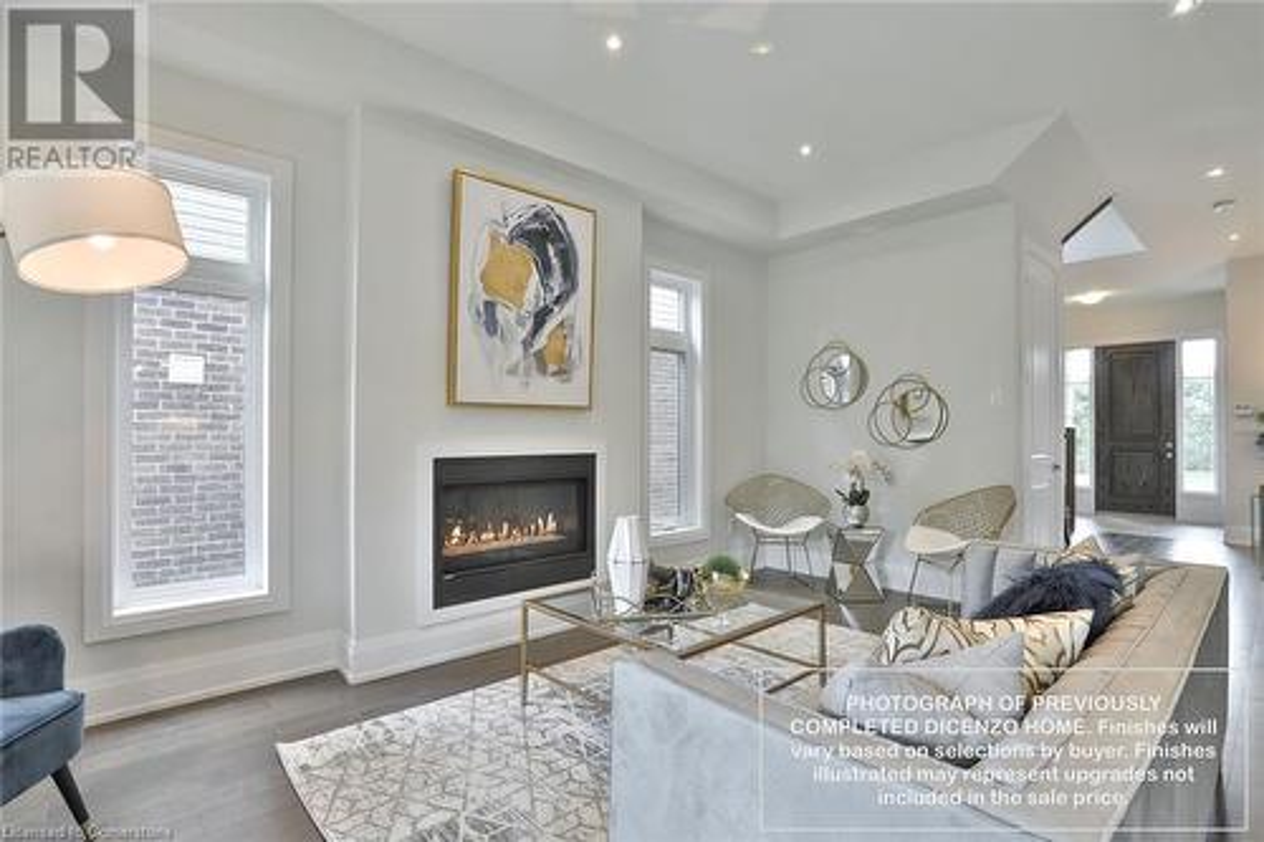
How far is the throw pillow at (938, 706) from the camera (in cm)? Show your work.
Edges: (821, 708), (1026, 668)
Actual span ≈ 39.0 cm
Apparent span = √((1026 - 821)² + (708 - 668)²) = 209 px
Focal length ≈ 640 px
Depth = focal length × actual span / apparent span = 640 × 39.0 / 209 = 119.4 cm
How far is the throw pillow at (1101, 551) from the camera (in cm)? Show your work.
Edges: (1072, 542), (1138, 593)
Actual span ≈ 26.7 cm
Apparent span = √((1138 - 1072)² + (593 - 542)²) = 83 px
Depth = focal length × actual span / apparent span = 640 × 26.7 / 83 = 205.9 cm
